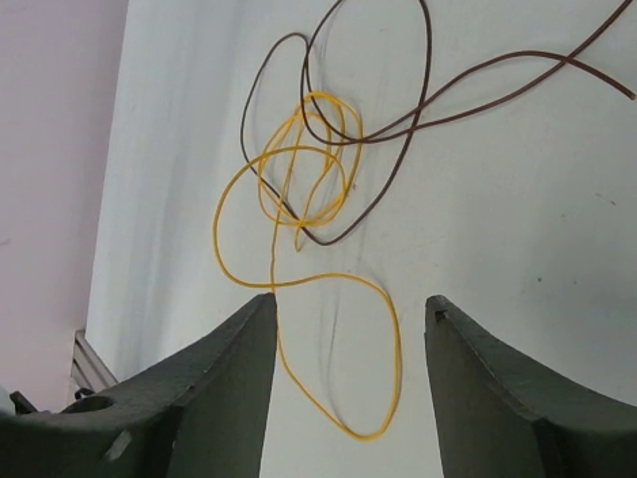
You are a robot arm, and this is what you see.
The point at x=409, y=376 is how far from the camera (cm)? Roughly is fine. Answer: 25
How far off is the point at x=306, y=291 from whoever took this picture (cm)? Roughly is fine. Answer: 32
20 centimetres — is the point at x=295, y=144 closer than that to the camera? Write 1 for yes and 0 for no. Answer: 0
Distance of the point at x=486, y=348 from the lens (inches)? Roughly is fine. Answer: 4
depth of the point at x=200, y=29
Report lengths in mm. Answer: 514
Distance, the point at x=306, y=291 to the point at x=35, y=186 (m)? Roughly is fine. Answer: 0.59
